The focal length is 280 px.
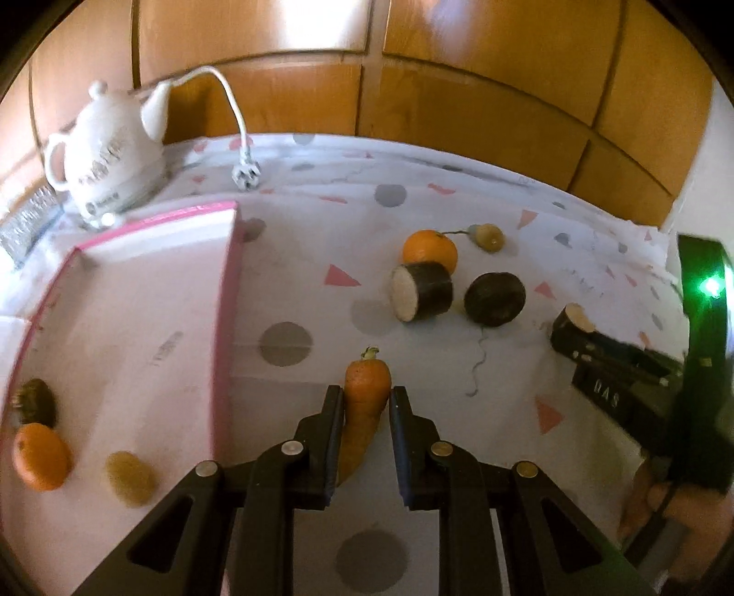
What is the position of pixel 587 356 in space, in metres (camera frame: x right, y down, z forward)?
(0.136, 0.023, 0.131)

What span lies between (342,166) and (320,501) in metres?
0.348

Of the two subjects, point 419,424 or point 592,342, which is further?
point 592,342

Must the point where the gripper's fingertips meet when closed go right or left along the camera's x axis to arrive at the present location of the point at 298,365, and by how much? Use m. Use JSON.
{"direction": "left", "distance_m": 0.035}

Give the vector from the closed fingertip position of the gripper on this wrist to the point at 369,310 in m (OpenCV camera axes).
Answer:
(0.004, -0.040, 0.045)

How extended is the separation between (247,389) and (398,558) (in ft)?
0.357

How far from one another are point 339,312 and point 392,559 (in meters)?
0.138

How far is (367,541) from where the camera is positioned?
93mm

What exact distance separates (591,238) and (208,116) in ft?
1.903

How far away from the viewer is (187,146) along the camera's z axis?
0.305 meters

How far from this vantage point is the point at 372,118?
32.8 centimetres

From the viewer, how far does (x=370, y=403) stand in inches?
4.26

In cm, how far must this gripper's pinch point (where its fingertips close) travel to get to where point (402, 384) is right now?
2.5

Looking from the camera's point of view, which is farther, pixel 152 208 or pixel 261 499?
pixel 152 208

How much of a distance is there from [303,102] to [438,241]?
12.11 inches

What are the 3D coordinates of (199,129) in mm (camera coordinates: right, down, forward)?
(-257, -294, 308)

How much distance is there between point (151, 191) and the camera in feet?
0.857

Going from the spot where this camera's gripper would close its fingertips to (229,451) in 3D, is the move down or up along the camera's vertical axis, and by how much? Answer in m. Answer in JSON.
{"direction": "down", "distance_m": 0.027}

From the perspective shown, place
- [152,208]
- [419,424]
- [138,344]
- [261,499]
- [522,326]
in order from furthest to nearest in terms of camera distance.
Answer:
[152,208] > [522,326] > [138,344] > [419,424] > [261,499]

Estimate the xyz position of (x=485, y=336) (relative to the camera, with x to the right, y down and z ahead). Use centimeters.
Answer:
(8.0, 1.2, 17.6)

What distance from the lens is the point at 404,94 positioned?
11.70 inches

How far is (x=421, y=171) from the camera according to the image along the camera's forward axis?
321 millimetres

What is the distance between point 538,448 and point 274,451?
0.142m

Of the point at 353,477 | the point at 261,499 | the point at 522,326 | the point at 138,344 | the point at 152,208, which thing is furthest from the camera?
the point at 152,208

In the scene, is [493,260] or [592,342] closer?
[592,342]

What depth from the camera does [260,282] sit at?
0.584 ft

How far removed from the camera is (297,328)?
0.522 ft
